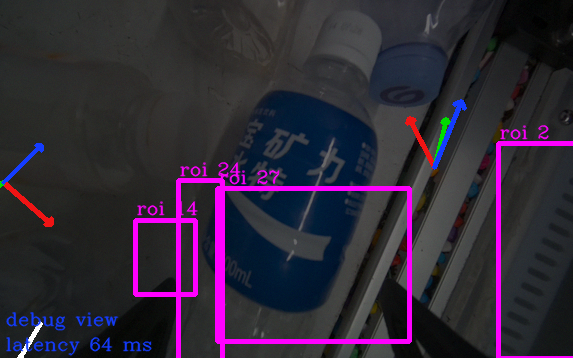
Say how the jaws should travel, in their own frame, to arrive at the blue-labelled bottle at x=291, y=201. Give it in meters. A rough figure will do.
right: 0.00 m, up: 0.05 m, back: 0.00 m
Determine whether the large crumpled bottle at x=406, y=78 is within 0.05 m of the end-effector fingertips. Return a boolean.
false
